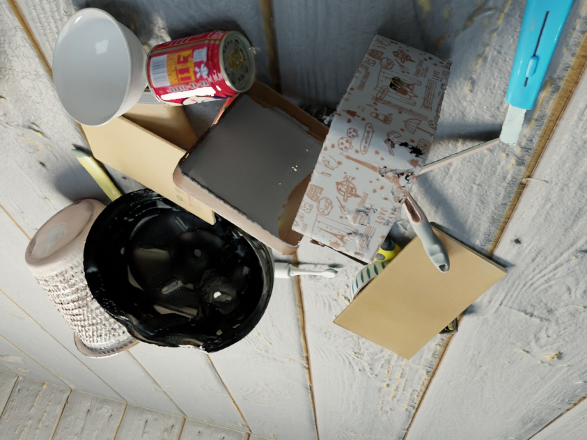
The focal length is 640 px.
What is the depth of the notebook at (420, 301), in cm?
91.7
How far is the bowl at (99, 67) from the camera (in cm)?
67.0
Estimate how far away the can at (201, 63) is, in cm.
64.1
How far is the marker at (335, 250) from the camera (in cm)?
94.9
